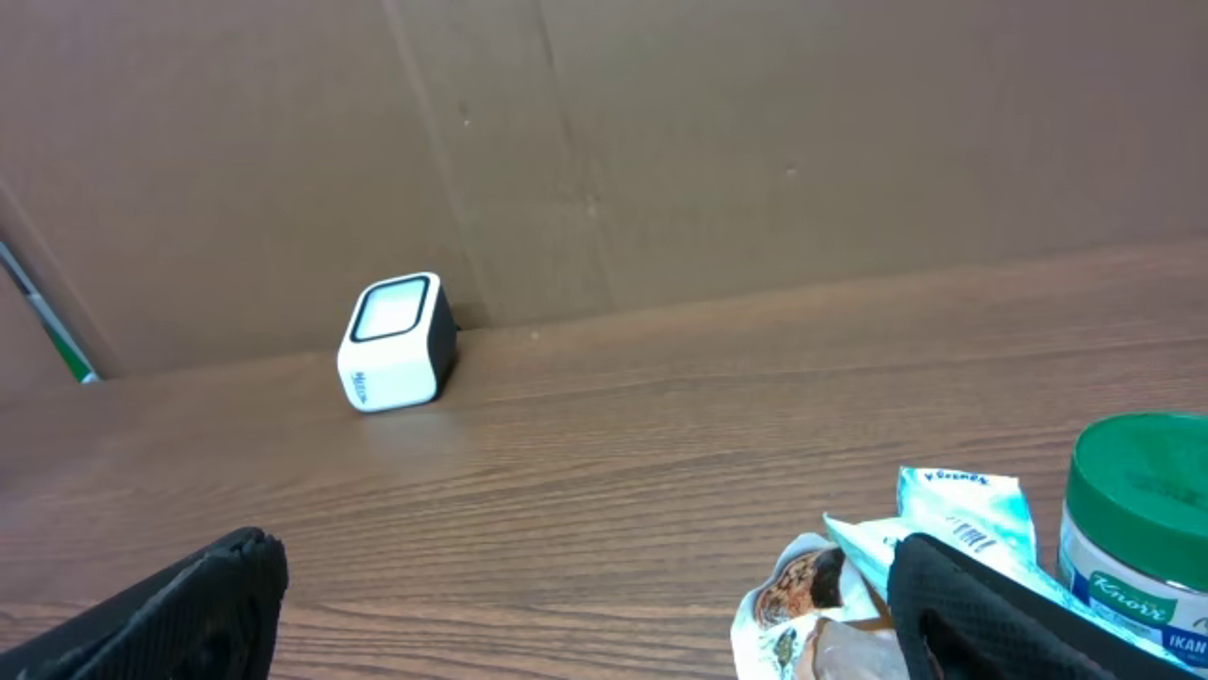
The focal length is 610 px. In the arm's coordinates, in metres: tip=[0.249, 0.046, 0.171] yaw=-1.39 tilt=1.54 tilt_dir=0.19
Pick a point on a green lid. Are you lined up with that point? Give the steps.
Green lid: at (1139, 471)
Spot straight below the gripper: below the picture
Gap right in the picture ≈ 0.166 m
Gap up in the picture ≈ 0.099 m
Picture right, in the arm's axes = (cos(yaw), sin(yaw)) = (cos(-1.39), sin(-1.39)) = (0.180, -0.984)
Picture up, in the arm's axes = (-sin(yaw), cos(yaw)) = (0.984, 0.180)
Move = gap right · picture right + gap up · picture up = 0.166 · (0.180, -0.984) + 0.099 · (0.984, 0.180) = (0.127, -0.146) m
Goal = tip + move = (0.249, 0.046) + (0.127, -0.146) = (0.376, -0.100) m
Length of the move = √(0.127² + (-0.146)²) = 0.194 m
Lined up (within 0.02 m)? 0.194 ≥ 0.02, so no
